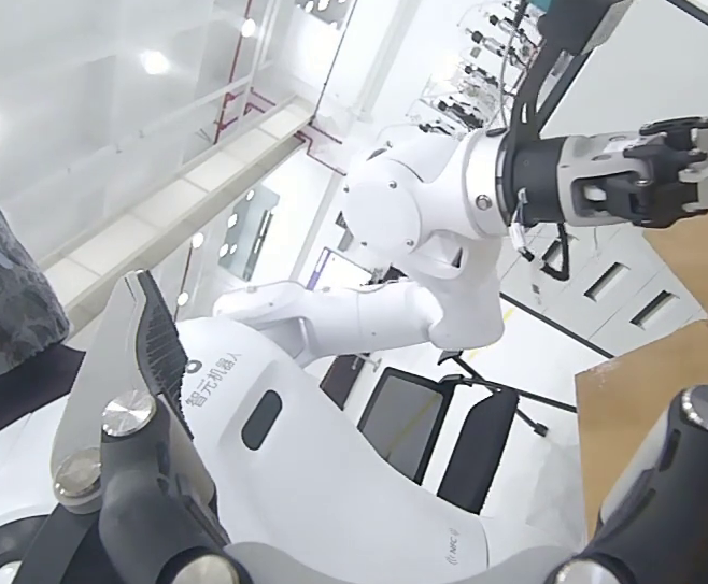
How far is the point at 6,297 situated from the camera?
491 millimetres

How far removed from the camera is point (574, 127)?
0.87 metres

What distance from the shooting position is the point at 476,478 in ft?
5.21

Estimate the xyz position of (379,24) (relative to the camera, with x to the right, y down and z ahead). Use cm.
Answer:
(24.6, -284.0, 547.7)

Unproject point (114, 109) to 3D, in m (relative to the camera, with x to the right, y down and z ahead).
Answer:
(-2.100, -1.535, 4.651)

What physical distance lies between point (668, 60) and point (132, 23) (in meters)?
4.62

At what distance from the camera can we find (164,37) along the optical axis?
462.8 centimetres

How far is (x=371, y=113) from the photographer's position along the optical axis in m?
6.03

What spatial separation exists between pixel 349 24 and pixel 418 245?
233.99 inches

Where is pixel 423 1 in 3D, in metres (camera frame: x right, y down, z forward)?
(0.706, -2.988, 5.213)

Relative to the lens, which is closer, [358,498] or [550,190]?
[550,190]

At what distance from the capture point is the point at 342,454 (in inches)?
21.01

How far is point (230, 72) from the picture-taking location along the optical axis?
219.79 inches

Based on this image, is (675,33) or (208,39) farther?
(208,39)

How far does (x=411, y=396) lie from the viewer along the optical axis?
78.72 inches

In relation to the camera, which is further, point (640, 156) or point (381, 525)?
point (381, 525)

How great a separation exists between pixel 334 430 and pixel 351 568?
114mm

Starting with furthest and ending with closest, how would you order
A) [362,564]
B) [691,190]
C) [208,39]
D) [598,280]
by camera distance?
[208,39]
[598,280]
[362,564]
[691,190]

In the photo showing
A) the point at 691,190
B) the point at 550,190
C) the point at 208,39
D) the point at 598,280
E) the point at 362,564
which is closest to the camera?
the point at 691,190

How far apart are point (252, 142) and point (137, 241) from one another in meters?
1.70

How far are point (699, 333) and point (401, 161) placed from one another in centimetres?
25.7

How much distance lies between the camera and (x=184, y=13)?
4649 mm

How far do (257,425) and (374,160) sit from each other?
25.4 centimetres
